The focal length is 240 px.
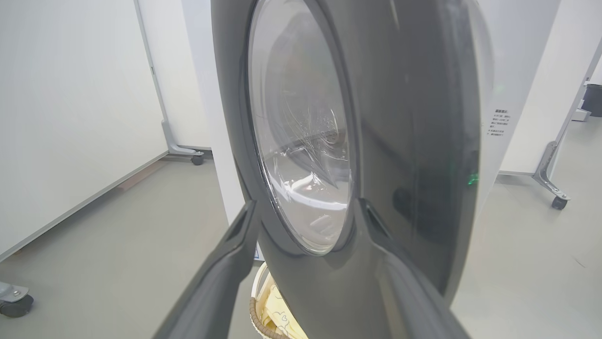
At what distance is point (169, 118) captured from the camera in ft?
4.205

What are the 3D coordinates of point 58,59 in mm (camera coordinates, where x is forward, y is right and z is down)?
(775, -813, -370)

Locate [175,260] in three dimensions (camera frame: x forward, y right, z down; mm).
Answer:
(709, -383, 277)

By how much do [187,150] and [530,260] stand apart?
155.2 cm

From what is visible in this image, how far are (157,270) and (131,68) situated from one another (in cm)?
89.7

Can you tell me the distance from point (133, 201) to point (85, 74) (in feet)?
1.689

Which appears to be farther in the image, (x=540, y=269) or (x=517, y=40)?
(x=540, y=269)

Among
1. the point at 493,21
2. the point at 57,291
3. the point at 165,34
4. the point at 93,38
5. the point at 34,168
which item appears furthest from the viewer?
the point at 165,34

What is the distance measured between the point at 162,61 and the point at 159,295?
103.8cm

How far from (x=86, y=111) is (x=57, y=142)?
15.6cm

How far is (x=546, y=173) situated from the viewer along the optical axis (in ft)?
3.338

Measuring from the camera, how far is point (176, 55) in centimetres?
111.3

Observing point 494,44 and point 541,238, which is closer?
point 494,44

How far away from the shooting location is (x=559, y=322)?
0.511 metres

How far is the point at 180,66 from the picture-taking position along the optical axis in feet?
3.721

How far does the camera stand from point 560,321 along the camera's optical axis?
0.513 m

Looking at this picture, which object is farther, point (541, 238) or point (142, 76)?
point (142, 76)

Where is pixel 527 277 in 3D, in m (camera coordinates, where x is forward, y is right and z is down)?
(0.630, 0.643, 0.306)

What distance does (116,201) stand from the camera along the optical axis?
99.6 centimetres

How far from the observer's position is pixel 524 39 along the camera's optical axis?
1.144 feet

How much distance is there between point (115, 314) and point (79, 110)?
0.741 meters

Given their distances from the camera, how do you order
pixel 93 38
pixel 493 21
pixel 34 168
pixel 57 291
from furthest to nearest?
pixel 93 38, pixel 34 168, pixel 57 291, pixel 493 21

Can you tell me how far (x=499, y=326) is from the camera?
0.515 m
